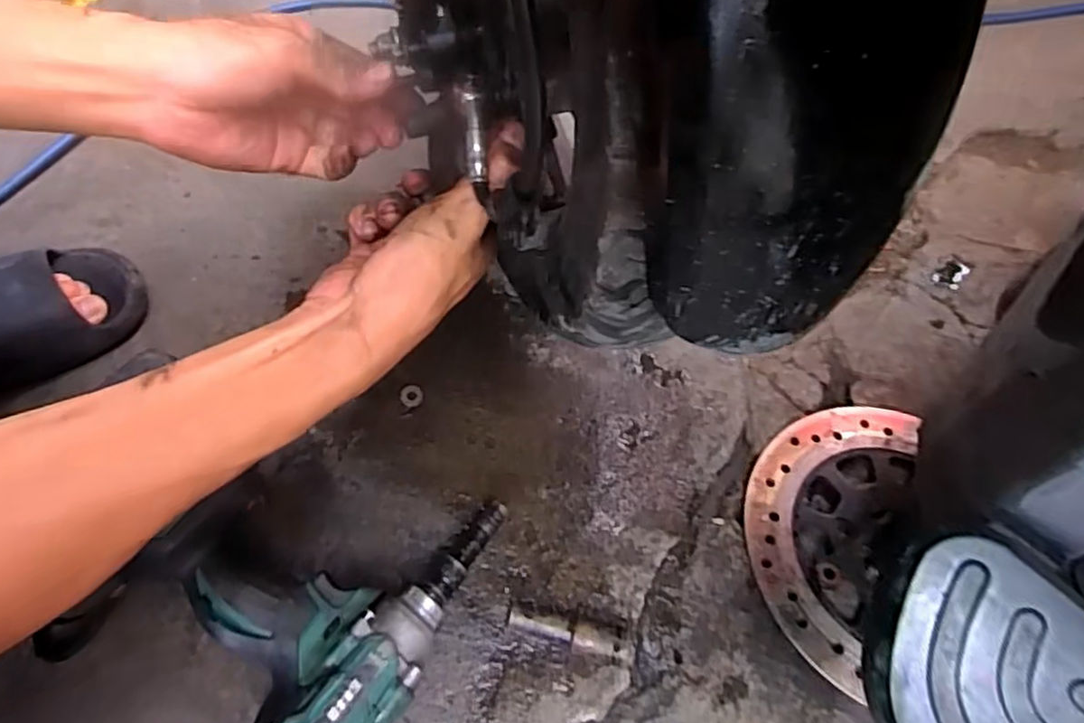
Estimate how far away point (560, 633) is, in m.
0.44
